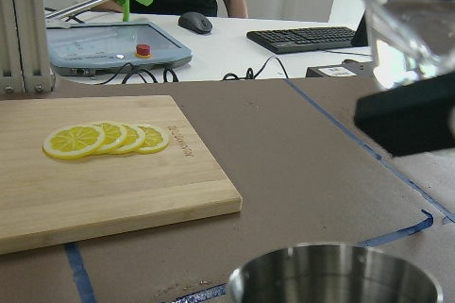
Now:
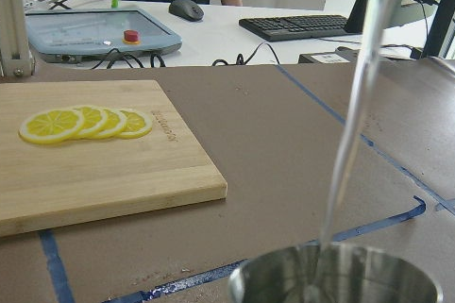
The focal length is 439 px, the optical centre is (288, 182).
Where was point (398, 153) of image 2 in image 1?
[406, 167]
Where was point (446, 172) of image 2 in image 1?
[452, 185]
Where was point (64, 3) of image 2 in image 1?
[77, 16]
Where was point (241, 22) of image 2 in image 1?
[249, 34]
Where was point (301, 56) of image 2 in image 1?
[309, 69]
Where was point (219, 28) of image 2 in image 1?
[228, 41]
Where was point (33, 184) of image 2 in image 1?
[58, 199]
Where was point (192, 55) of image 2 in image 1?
[202, 68]
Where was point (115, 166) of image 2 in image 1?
[135, 181]
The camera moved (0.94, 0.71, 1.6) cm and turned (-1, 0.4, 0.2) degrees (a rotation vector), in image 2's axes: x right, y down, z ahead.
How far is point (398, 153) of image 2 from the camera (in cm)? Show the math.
In image 1: (406, 167)
Lens distortion: small
Without the rotation = (406, 167) rotated by (1, -0.4, -0.2) degrees = (403, 159)
Disparity in y = 159 - 153 = 6 px, too small to triangulate
Depth ~ 58.6 cm
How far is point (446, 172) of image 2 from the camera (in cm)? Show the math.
In image 1: (452, 185)
Lens distortion: small
Without the rotation = (452, 185) rotated by (1, -0.4, -0.2) degrees = (449, 177)
Disparity in y = 177 - 172 = 5 px, too small to triangulate
Depth ~ 56.9 cm
